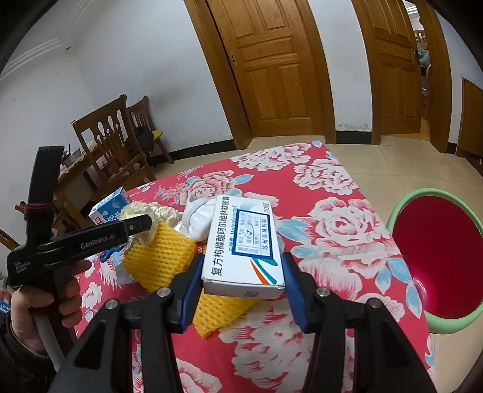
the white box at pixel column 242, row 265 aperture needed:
5 centimeters.
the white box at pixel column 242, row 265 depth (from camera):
11 centimeters.
